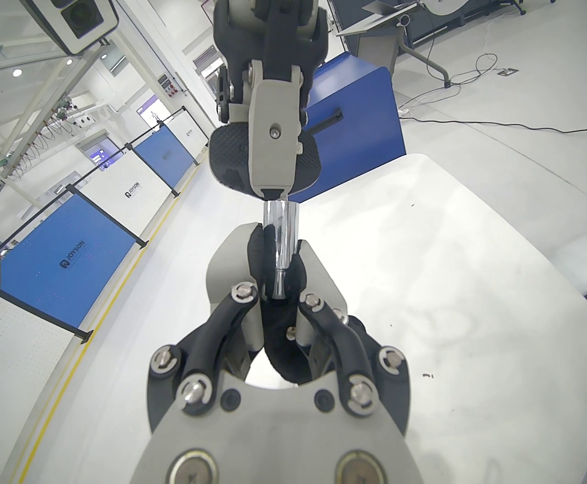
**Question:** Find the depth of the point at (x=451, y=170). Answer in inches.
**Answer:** 49.7

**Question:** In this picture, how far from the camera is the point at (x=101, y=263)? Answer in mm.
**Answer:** 2679

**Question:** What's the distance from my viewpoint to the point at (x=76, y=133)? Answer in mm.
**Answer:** 4982

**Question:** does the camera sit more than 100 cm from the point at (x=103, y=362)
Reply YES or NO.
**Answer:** YES.

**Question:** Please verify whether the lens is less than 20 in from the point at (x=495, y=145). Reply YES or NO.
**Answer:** NO.

